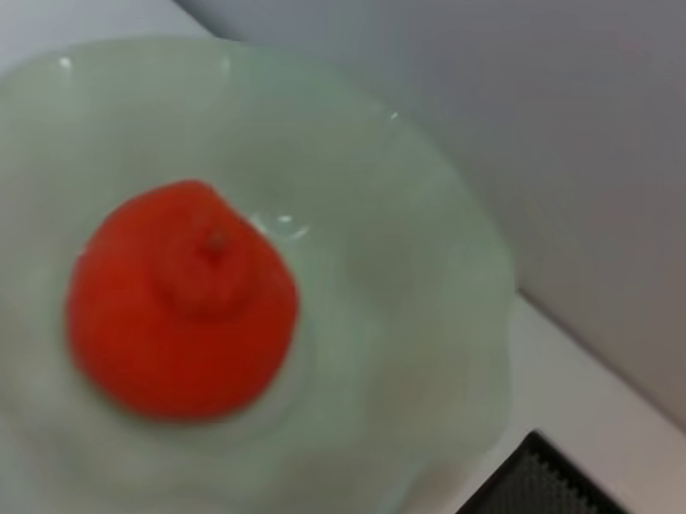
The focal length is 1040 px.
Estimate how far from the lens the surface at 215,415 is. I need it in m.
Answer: 0.366 m
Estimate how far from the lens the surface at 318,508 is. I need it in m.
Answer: 0.340 m
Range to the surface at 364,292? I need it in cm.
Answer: 41.0 cm
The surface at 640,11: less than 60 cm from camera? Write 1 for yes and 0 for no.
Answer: 1
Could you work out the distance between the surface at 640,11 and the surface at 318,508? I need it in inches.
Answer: 7.6 in
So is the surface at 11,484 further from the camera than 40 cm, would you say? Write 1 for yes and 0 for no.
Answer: 0
